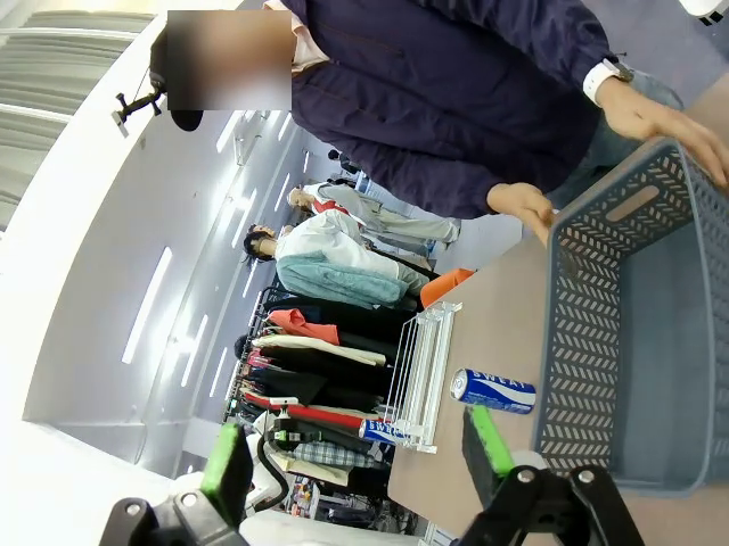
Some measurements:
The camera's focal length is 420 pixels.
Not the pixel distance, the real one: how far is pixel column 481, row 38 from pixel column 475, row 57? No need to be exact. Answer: 3cm.
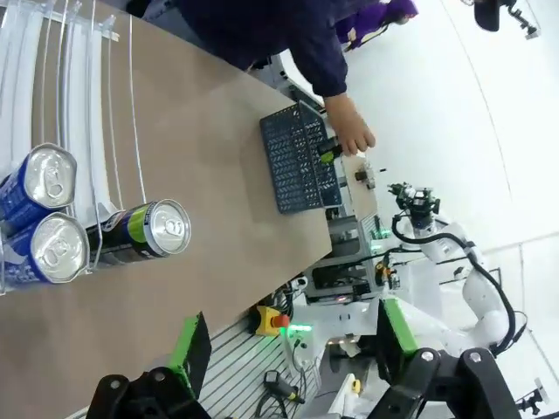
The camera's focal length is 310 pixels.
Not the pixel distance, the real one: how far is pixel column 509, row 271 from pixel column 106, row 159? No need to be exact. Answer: 478cm.
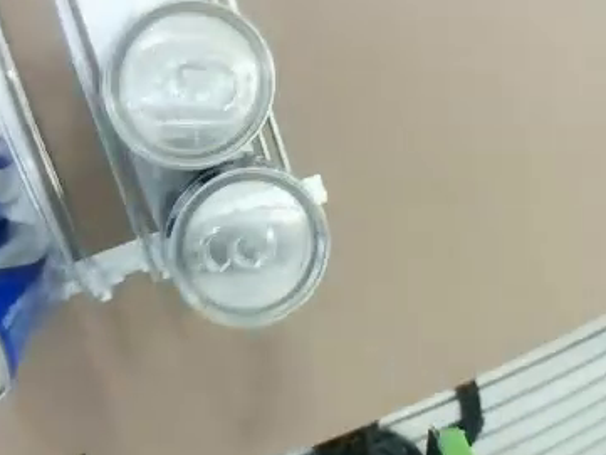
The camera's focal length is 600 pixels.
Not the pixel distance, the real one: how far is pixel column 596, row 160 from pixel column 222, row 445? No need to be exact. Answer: 33cm.
